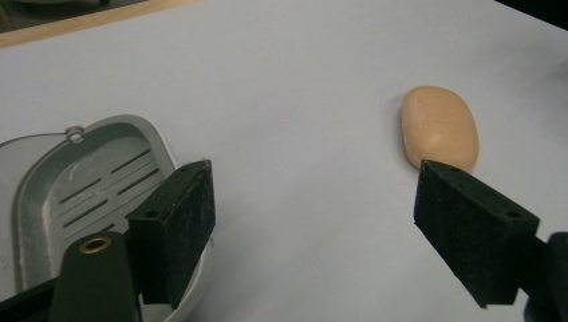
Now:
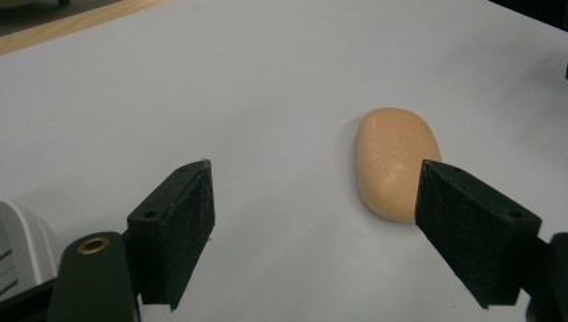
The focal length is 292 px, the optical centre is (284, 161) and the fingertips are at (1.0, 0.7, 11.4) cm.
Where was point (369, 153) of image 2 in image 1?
[414, 118]
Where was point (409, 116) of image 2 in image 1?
[447, 93]
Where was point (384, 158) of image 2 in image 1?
[428, 121]
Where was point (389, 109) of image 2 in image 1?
[430, 87]
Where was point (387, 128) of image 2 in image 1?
[429, 100]
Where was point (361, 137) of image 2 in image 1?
[406, 106]
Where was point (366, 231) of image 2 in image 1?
[409, 181]
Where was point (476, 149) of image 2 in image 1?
[505, 128]
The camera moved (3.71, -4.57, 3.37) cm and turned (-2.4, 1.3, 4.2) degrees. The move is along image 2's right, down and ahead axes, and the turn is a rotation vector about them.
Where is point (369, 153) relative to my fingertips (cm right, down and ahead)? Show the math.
In image 1: (414, 118)
Lens distortion: small
Corrected for the turn = (414, 118) rotated by (2.4, -1.3, -4.2) degrees = (403, 97)
Disparity in y = 97 − 153 = -56 px
Pixels from centre = 97 − 161 = -64 px
Depth = (focal length × move down − pixels from centre × move ahead) ÷ disparity = (292 × (-4.57) − (-64) × 3.37) ÷ (-56) = (-1334.44 − (-215.68)) ÷ (-56) = -1118.76 ÷ (-56) = 20.0 cm
Right of the camera = (x − centre x) × depth ÷ focal length = (369 − 284) × 20.0 ÷ 292 = 5.8 cm
Down from the camera = (y − centre y) × depth ÷ focal length = (153 − 161) × 20.0 ÷ 292 = -0.5 cm
From the fingertips = (right, down, depth) − fingertips = (5.8, -0.5, 20.0) − (1.0, 0.7, 11.4) = (4.8, -1.2, 8.6) cm
If I closed now, would that point be between the fingertips? no
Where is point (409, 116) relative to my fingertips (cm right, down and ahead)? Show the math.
In image 1: (447, 93)
Lens distortion: small
Corrected for the turn = (447, 93) rotated by (2.4, -1.3, -4.2) degrees = (434, 69)
Disparity in y = 69 − 116 = -47 px
Pixels from centre = 69 − 161 = -92 px
Depth = (focal length × move down − pixels from centre × move ahead) ÷ disparity = (292 × (-4.57) − (-92) × 3.37) ÷ (-47) = (-1334.44 − (-310.04)) ÷ (-47) = -1024.4 ÷ (-47) = 21.8 cm
Right of the camera = (x − centre x) × depth ÷ focal length = (409 − 284) × 21.8 ÷ 292 = 9.3 cm
Down from the camera = (y − centre y) × depth ÷ focal length = (116 − 161) × 21.8 ÷ 292 = -3.4 cm
From the fingertips = (right, down, depth) − fingertips = (9.3, -3.4, 21.8) − (1.0, 0.7, 11.4) = (8.3, -4.1, 10.4) cm
If I closed now, would that point be between the fingertips? no
